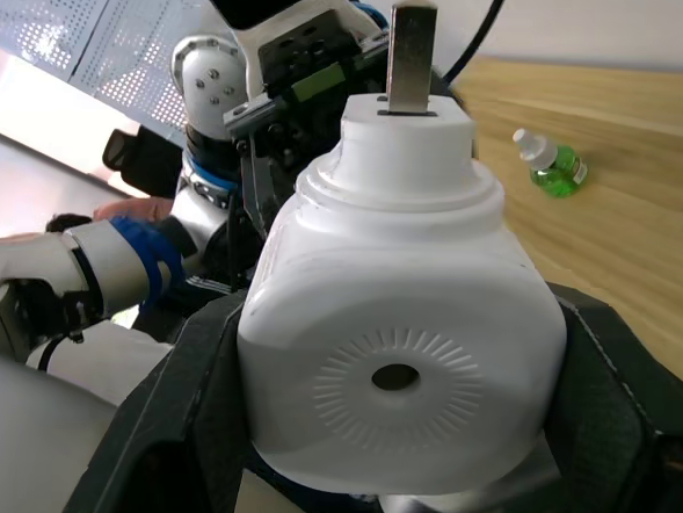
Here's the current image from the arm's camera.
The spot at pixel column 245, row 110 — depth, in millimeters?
I'd say 172 millimeters.

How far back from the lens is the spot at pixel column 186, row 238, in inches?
It's roughly 13.0 inches from the lens.

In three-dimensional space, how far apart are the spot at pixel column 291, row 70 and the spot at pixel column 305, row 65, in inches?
Just about 0.2 inches.

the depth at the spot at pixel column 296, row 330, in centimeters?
Estimated at 7.1 centimeters.

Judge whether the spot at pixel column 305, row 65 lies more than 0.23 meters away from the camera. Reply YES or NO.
NO.

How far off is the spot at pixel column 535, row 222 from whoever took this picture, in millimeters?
Depth: 430 millimeters.

